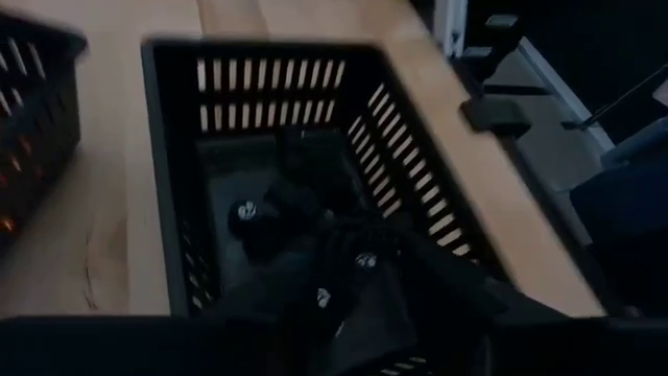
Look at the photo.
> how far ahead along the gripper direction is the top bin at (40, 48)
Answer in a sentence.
The forward distance from the fingertips along the gripper's axis to the top bin at (40, 48) is 1.7 in.
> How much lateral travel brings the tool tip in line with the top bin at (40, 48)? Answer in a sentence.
Measured sideways from the fingers, the position of the top bin at (40, 48) is 4.9 in left.
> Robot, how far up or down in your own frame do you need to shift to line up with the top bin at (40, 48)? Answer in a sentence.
To line the gripper up with the top bin at (40, 48) in its own frame, it must move 2.5 in up.
